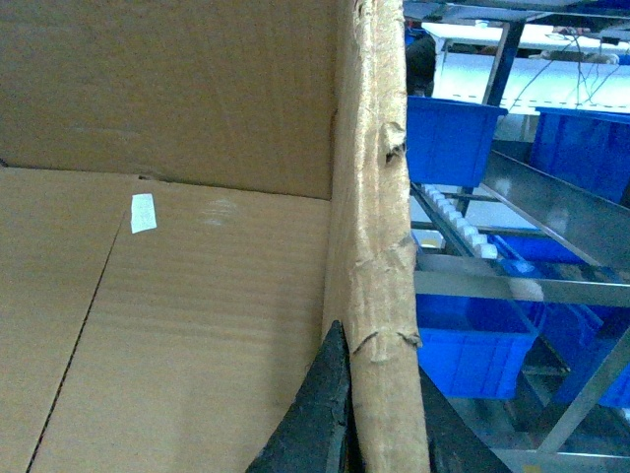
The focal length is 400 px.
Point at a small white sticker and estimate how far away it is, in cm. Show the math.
Location: (144, 213)
Edges: (131, 214), (155, 211)
Apparent size = √((155 - 131)² + (214 - 211)²) = 24 px
Physical size ≈ 1.8 cm
Depth = focal length · physical size / apparent size = 400 · 1.8 / 24 = 30.0 cm
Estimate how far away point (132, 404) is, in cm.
22.7
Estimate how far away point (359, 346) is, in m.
0.07
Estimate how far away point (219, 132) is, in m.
0.25
